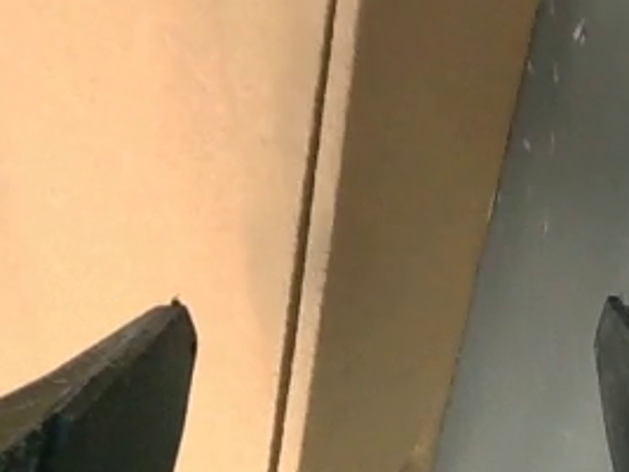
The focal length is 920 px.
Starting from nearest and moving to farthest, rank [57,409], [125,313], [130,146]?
1. [57,409]
2. [130,146]
3. [125,313]

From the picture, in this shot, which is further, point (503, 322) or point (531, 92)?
point (503, 322)

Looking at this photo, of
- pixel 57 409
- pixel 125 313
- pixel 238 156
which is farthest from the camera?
pixel 125 313

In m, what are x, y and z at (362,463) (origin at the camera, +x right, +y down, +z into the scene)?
(0.011, 0.052, 0.214)

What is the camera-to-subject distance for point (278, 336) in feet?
0.58

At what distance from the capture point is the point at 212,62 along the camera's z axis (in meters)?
0.16

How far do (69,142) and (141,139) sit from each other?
0.03 m

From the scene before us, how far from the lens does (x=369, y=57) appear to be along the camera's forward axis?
0.482ft

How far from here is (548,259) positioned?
20.4 cm

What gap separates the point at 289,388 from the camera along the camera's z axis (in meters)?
0.18

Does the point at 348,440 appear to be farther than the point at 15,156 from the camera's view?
No

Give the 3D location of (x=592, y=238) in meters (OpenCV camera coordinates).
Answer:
(0.060, 0.001, 0.194)

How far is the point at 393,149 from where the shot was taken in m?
0.16

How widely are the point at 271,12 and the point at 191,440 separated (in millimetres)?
103

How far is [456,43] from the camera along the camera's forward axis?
0.541ft

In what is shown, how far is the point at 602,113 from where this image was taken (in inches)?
7.18

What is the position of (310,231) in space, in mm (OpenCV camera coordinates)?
(0, -1, 164)

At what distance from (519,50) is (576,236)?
4.3 cm

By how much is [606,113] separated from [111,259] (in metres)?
0.11

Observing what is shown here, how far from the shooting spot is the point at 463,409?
238mm

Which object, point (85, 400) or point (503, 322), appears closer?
point (85, 400)

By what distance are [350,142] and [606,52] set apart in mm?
61

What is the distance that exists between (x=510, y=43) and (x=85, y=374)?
110 millimetres
